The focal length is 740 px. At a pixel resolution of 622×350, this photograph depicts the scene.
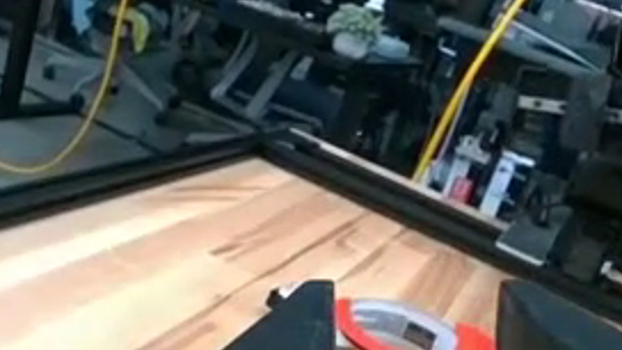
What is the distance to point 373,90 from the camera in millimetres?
2517

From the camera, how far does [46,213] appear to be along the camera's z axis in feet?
1.776

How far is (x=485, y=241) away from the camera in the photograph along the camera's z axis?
771 millimetres

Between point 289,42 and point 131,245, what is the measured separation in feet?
5.510

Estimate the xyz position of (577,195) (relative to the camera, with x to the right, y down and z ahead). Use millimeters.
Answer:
(263, 20, 720)

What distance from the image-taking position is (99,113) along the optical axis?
3517mm

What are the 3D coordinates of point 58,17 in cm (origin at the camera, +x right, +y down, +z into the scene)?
(-134.3, -83.9, 399.2)

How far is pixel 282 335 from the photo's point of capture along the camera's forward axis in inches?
3.26

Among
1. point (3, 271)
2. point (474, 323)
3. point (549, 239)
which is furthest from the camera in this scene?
point (549, 239)

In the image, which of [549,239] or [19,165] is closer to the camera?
[549,239]

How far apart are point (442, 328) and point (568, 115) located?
0.724ft

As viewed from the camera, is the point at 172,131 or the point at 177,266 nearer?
the point at 177,266

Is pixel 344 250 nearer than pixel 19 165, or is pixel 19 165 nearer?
pixel 344 250

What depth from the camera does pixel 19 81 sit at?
10.099ft

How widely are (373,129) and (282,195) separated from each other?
6.432 ft

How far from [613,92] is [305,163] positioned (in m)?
0.358

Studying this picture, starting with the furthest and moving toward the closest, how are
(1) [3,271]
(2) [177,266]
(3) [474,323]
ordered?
(3) [474,323], (2) [177,266], (1) [3,271]

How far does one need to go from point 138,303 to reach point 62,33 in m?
3.828

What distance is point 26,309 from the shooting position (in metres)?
0.425

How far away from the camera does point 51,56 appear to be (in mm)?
3875

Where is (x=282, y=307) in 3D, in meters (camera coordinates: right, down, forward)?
(-0.003, 0.016, 0.091)

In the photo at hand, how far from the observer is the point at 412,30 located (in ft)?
7.824

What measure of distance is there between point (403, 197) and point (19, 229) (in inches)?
17.41
